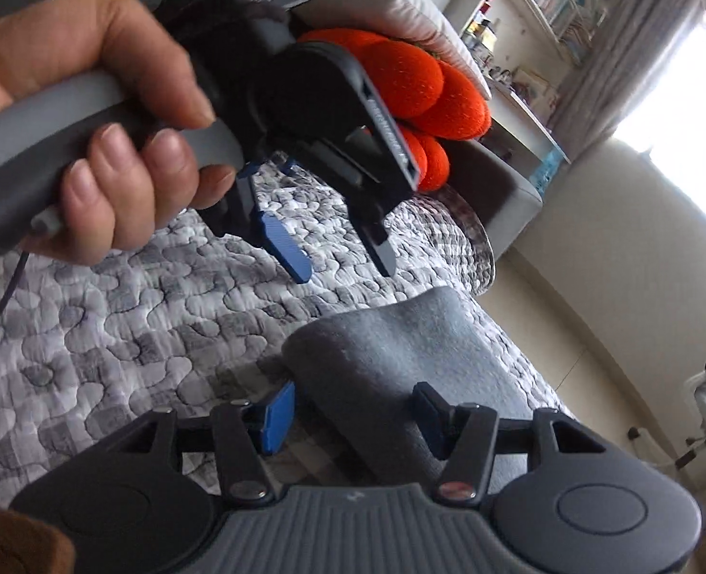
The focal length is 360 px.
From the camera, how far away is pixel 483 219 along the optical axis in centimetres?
63.6

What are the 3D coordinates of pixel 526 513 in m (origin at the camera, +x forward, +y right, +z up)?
(0.045, 0.029, -0.037)

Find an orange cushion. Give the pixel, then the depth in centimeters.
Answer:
(413, 89), 44.0 centimeters

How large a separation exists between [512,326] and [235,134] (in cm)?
149.4

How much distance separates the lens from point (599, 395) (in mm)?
1374

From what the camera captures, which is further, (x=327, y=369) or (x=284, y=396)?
(x=327, y=369)

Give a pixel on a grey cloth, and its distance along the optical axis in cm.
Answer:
(398, 348), 18.8 cm

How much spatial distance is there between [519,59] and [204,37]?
81.76 inches

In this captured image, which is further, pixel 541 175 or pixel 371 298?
pixel 541 175

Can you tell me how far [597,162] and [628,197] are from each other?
0.897 feet

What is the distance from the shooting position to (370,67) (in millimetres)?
437

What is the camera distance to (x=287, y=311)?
23.0 centimetres

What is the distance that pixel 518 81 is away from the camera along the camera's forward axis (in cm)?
155.7

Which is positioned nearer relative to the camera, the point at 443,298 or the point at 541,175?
the point at 443,298

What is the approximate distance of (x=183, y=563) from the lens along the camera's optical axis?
0.114ft

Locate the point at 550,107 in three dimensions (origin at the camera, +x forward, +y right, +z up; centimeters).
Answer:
(158.8, 110.3, 102.1)

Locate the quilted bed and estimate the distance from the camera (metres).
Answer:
(111, 348), 0.146 metres

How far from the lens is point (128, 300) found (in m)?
0.170

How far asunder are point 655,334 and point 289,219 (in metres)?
2.075

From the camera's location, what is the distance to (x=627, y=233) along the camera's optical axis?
1.531 meters
